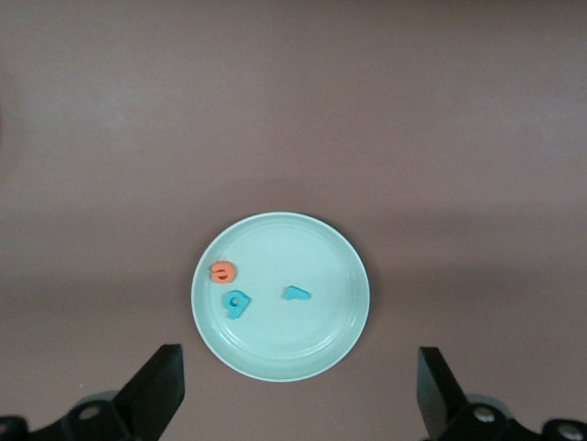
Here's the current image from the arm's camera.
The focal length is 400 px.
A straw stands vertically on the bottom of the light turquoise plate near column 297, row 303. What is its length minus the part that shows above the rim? 2.0 centimeters
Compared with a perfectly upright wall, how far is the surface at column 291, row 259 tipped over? 89 deg
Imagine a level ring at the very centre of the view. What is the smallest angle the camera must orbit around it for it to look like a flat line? 80 deg
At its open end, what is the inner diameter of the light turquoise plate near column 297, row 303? 18.9 centimeters
